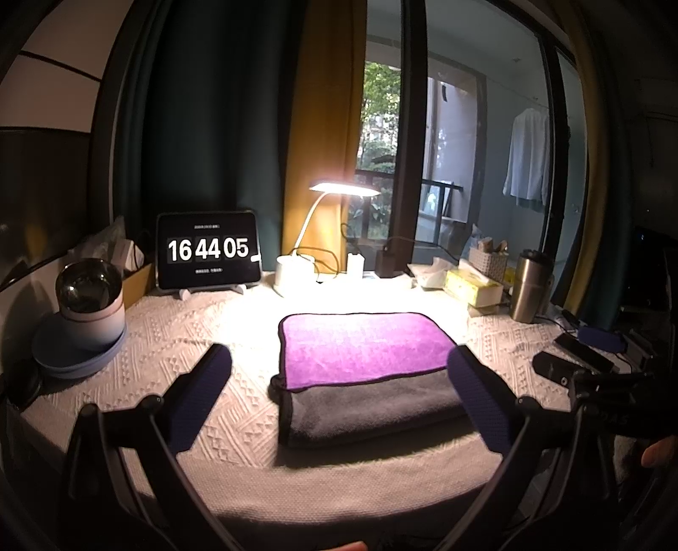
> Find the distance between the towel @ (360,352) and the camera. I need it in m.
0.391m
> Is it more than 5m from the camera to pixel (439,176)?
No
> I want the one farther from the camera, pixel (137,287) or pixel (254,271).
Pixel (254,271)
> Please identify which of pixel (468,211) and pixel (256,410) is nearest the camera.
Pixel (256,410)
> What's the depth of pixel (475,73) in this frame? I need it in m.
1.775m
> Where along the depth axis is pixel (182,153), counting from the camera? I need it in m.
0.502m
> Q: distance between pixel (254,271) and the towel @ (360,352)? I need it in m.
0.328m
